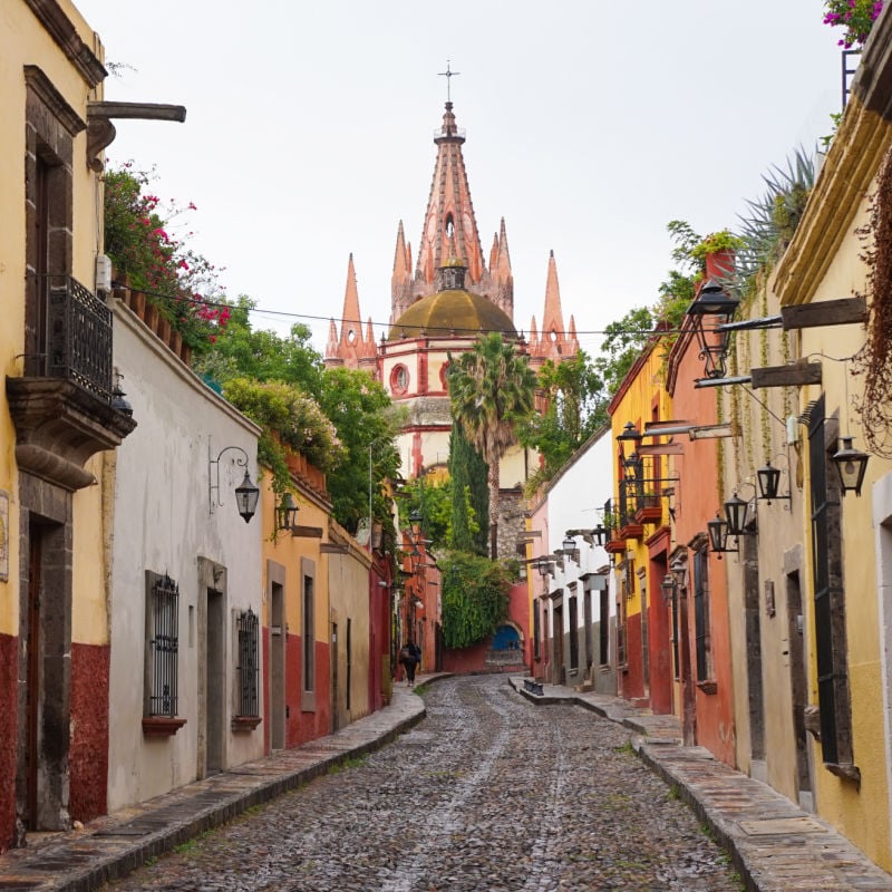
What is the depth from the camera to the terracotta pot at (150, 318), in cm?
1546.9
